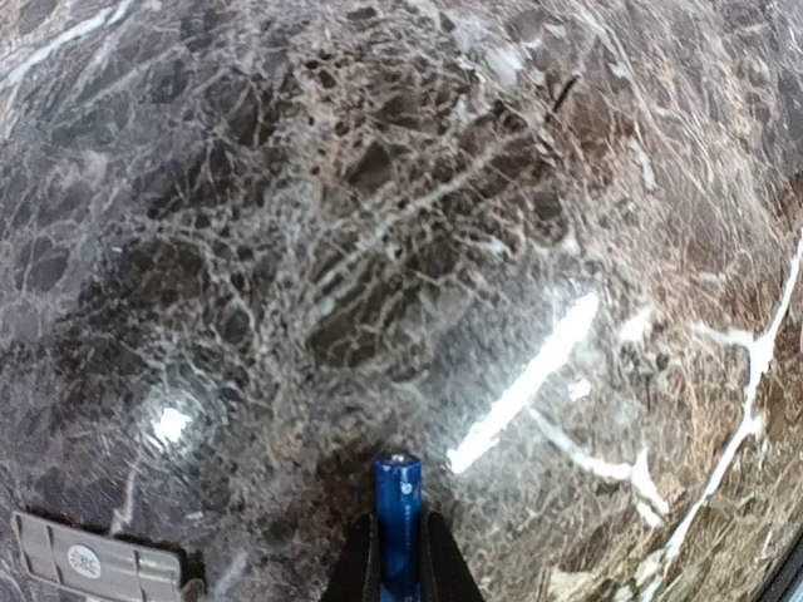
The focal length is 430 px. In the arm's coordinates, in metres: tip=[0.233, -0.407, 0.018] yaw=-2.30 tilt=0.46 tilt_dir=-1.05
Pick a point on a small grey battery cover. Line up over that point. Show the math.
Small grey battery cover: pixel (82, 563)
Where the gripper would land: (401, 530)
Error right in the picture ≈ -0.090 m
Error up in the picture ≈ -0.018 m
Picture right, in the arm's axes = (cos(yaw), sin(yaw)) = (cos(-2.30), sin(-2.30)) = (-0.666, -0.746)
Picture up, in the arm's axes = (-sin(yaw), cos(yaw)) = (0.746, -0.666)
Move = error right · picture right + error up · picture up = -0.090 · (-0.666, -0.746) + (-0.018) · (0.746, -0.666) = (0.047, 0.079) m
Target = tip + move = (0.233, -0.407) + (0.047, 0.079) = (0.280, -0.328) m
Length of the move = √(0.047² + 0.079²) = 0.092 m
Lined up to begin with (within 0.02 m)? 0.092 ≥ 0.02, so no
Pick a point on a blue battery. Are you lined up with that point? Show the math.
Blue battery: pixel (397, 470)
Where the gripper would land: (401, 530)
Error right in the picture ≈ -0.002 m
Error up in the picture ≈ 0.019 m
Picture right, in the arm's axes = (cos(yaw), sin(yaw)) = (cos(-2.30), sin(-2.30)) = (-0.666, -0.746)
Picture up, in the arm's axes = (-sin(yaw), cos(yaw)) = (0.746, -0.666)
Move = error right · picture right + error up · picture up = -0.002 · (-0.666, -0.746) + 0.019 · (0.746, -0.666) = (0.016, -0.011) m
Target = tip + move = (0.233, -0.407) + (0.016, -0.011) = (0.249, -0.418) m
Length of the move = √(0.016² + (-0.011)²) = 0.019 m
Lined up (within 0.02 m)? 0.019 < 0.02, so yes
